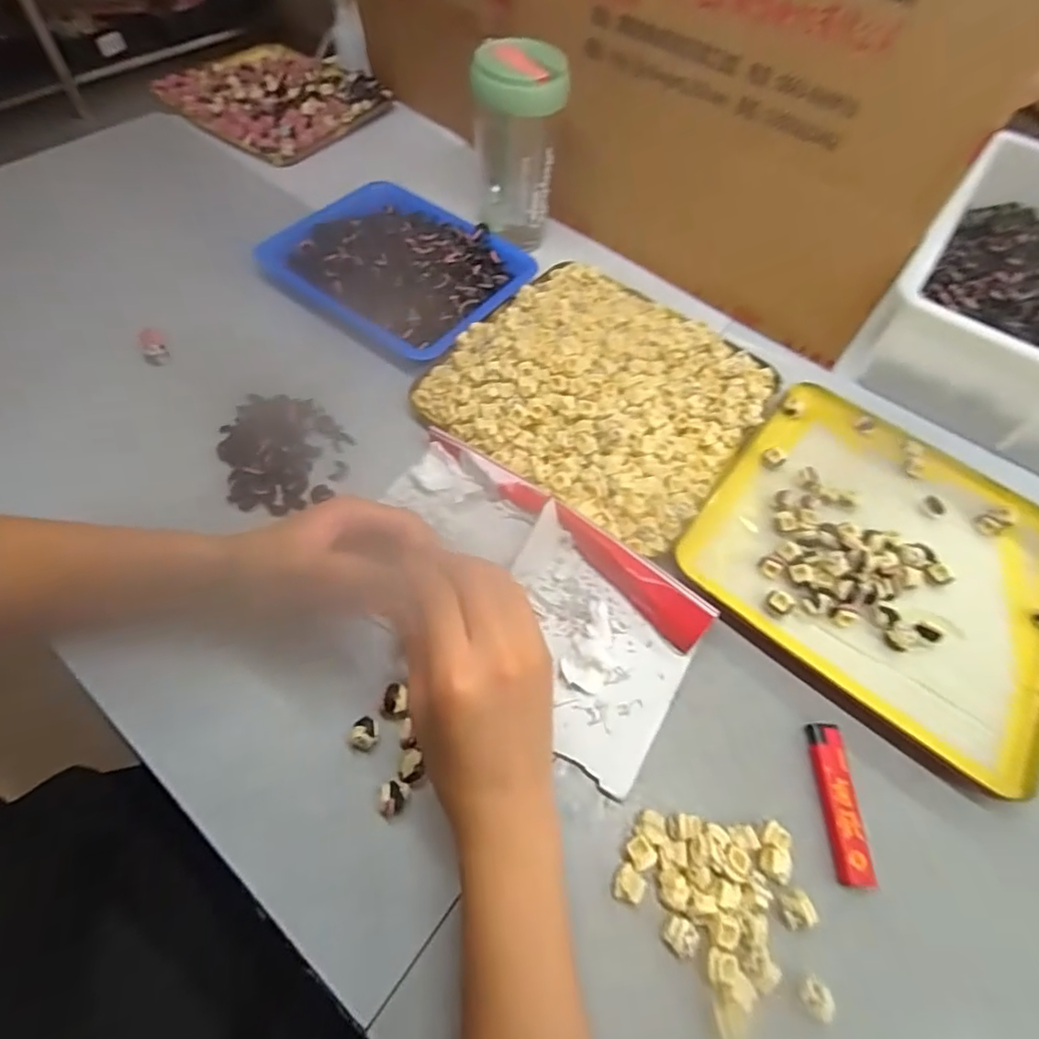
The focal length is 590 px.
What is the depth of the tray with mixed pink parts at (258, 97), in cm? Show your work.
Endpoints: (153, 85), (391, 102)
Physical size ≈ 29.9 cm
Size in pixels = sqrt((391 - 153)^2 + (102 - 85)^2) = 239 px
Distance from the camera = focal length * physical size / size in pixels = 590 * 29.9 / 239 = 73.8 cm
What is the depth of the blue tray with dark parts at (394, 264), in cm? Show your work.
Endpoints: (255, 253), (534, 273)
Physical size ≈ 26.5 cm
Size in pixels = sqrt((534 - 255)^2 + (273 - 253)^2) = 280 px
Distance from the camera = focal length * physical size / size in pixels = 590 * 26.5 / 280 = 55.8 cm
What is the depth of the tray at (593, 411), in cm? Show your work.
Endpoints: (462, 334), (716, 486)
Physical size ≈ 24.6 cm
Size in pixels = sqrt((716 - 462)^2 + (486 - 334)^2) = 296 px
Distance from the camera = focal length * physical size / size in pixels = 590 * 24.6 / 296 = 49.0 cm
